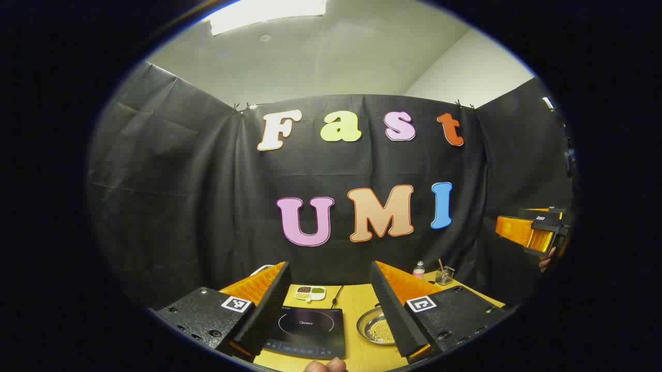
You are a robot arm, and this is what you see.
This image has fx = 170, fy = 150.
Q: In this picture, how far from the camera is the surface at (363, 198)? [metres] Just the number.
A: 0.781
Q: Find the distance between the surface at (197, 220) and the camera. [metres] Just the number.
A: 0.607
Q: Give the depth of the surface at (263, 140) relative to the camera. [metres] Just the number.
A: 0.887
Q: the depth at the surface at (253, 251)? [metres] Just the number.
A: 0.816
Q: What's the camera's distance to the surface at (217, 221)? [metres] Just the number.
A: 0.732
